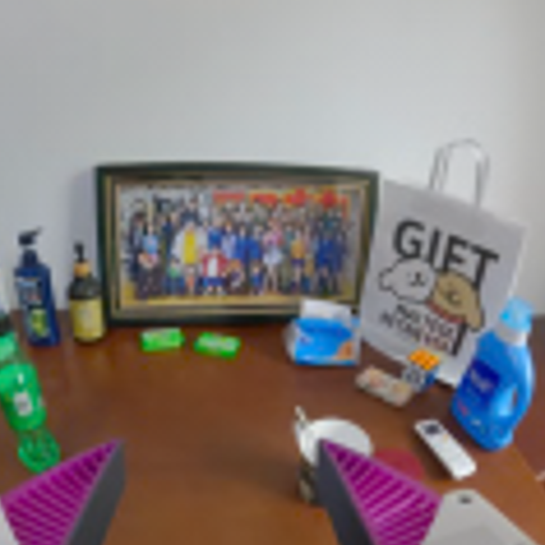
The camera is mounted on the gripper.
1. How far back from the lens is the surface at column 302, row 274? A rough figure will do.
922 mm.
2. Would you say the surface at column 76, row 482 sits under 40 mm away from the camera? Answer yes or no.
No.
3. Find the depth of the surface at column 482, row 177. A rough figure will do.
634 mm.
4. For this image, determine the depth of the surface at column 43, row 62. A rough figure will do.
677 mm.
5. From this vantage point, how far off is the surface at column 445, row 454? A rough figure will do.
544 mm.
6. What is the true 3D distance from the surface at column 302, row 274 to the surface at column 43, row 62? A rough figure will do.
755 mm.
7. Distance of the surface at column 11, row 80 from the lens? A rough figure will do.
670 mm.
8. depth of the surface at column 173, row 256
A rough figure will do.
843 mm.
